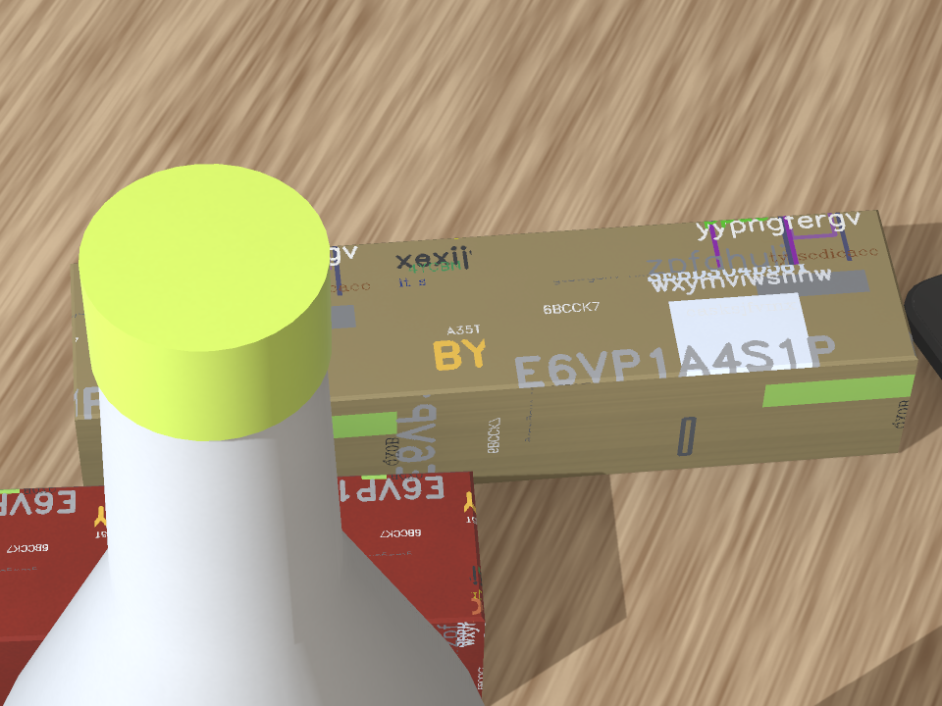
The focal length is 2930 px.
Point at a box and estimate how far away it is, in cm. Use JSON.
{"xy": [603, 350], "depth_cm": 68.5}
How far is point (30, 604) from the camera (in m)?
0.636
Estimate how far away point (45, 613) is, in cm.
63.4
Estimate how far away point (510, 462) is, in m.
0.699
